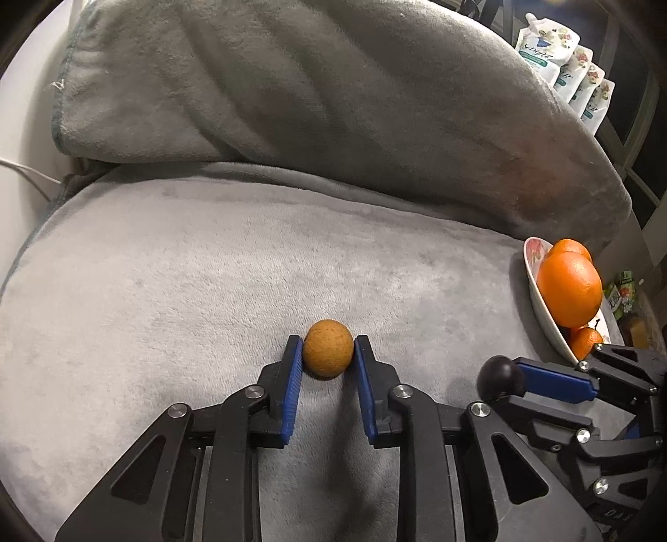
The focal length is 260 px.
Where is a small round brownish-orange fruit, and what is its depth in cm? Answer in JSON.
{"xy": [327, 345], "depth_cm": 10.7}
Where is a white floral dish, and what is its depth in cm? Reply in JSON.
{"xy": [536, 249], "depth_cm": 21.5}
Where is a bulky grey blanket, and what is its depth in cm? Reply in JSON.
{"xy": [406, 100], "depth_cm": 14.8}
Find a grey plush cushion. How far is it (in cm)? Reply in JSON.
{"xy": [156, 292], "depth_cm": 12.0}
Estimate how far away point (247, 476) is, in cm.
4.5
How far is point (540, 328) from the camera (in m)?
0.17
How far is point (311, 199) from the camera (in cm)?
19.9
